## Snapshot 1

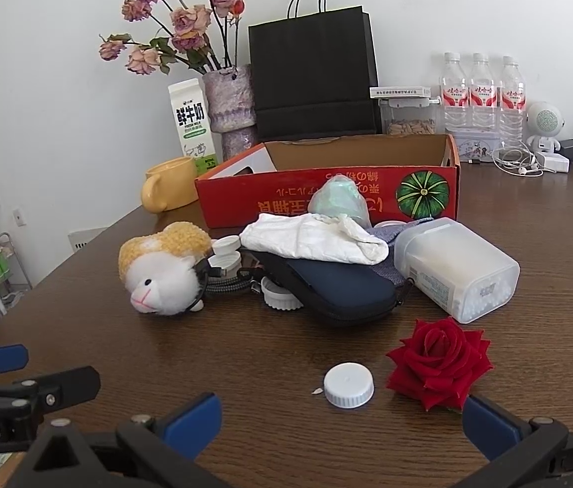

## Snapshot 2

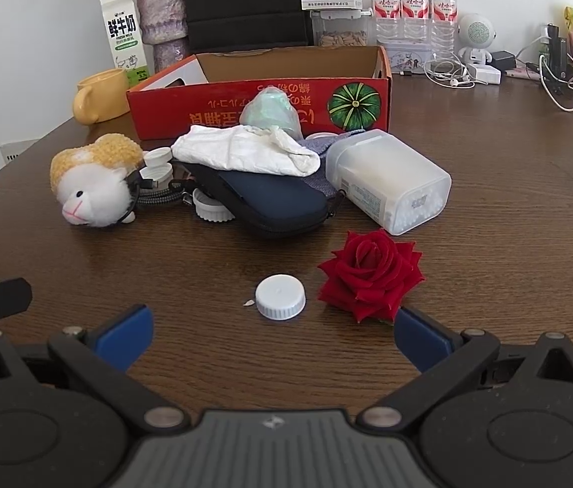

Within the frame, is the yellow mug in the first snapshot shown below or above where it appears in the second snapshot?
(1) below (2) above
(1)

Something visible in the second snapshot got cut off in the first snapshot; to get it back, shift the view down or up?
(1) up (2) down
(2)

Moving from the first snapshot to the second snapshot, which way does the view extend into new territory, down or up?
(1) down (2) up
(1)

